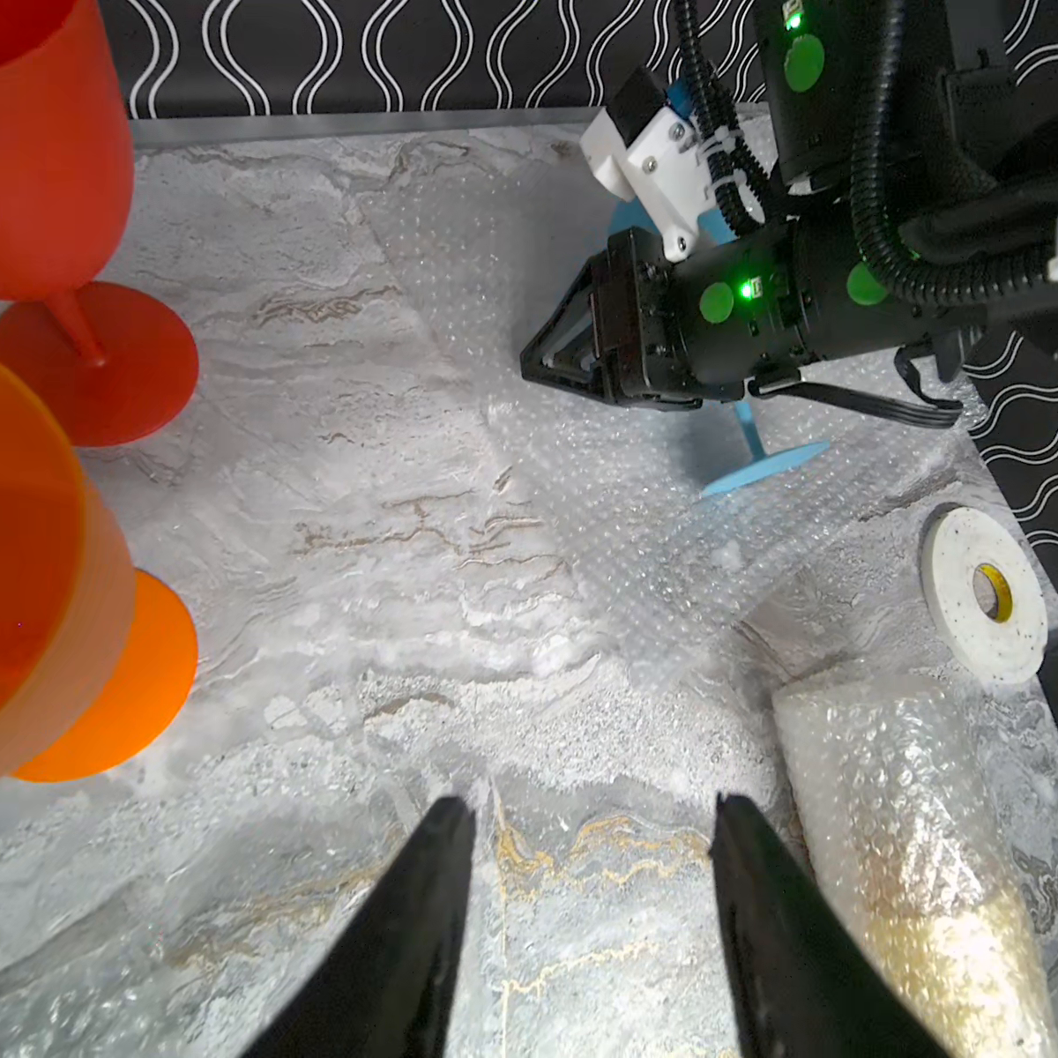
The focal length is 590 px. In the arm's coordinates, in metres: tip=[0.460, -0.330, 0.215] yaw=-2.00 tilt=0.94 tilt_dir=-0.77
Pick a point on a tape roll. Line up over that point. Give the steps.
Tape roll: pixel (995, 641)
Going straight down, the gripper lands at: (414, 797)
Error right in the image ≈ 0.399 m
Error up in the image ≈ 0.090 m
Image right, in the arm's axes = (cos(yaw), sin(yaw)) = (cos(-2.00), sin(-2.00)) = (-0.416, -0.909)
Image up, in the arm's axes = (-sin(yaw), cos(yaw)) = (0.909, -0.416)
Move = error right × image right + error up × image up = 0.399 × (-0.416, -0.909) + 0.090 × (0.909, -0.416) = (-0.084, -0.400) m
New position = tip + move = (0.460, -0.330) + (-0.084, -0.400) = (0.376, -0.730) m
Length of the move = √((-0.084)² + (-0.400)²) = 0.409 m
Lined up before moving (within 0.02 m)? 0.409 ≥ 0.02, so no
